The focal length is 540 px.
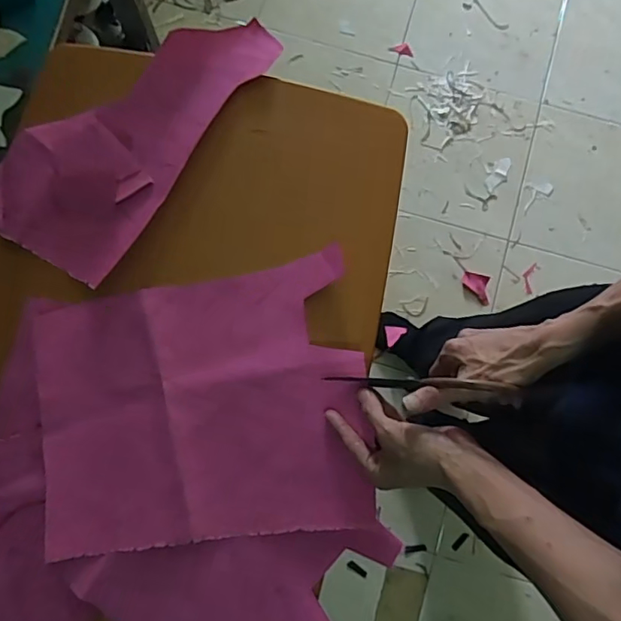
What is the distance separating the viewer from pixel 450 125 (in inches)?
58.27

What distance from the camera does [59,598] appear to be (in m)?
0.561

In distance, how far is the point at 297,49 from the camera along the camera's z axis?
1.493 m

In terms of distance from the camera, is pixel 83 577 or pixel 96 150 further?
pixel 96 150

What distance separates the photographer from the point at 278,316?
0.622 m

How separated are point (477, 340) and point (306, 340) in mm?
190

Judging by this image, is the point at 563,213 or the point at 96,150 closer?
the point at 96,150

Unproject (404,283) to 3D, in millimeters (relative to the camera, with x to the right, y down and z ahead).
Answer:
(241, -70, 1388)

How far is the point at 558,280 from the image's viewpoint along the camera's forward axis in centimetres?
140.4

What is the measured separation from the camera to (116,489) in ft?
1.903

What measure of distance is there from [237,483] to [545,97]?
4.604 ft

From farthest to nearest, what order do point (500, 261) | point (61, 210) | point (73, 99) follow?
point (500, 261) > point (73, 99) > point (61, 210)

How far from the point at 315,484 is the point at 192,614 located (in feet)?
0.606

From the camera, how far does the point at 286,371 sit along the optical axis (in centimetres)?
59.9

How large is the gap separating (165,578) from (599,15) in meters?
1.784

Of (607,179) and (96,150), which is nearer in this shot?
(96,150)

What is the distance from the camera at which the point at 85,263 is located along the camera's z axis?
63.8 cm

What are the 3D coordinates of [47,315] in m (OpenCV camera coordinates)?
(-0.304, 0.006, 0.623)

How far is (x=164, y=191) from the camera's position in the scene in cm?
65.3

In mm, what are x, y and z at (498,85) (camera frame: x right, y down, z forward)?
(521, -624, 1512)

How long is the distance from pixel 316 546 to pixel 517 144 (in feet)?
4.168

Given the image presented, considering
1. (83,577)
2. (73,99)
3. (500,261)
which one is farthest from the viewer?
(500,261)

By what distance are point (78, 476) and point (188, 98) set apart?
18.13 inches
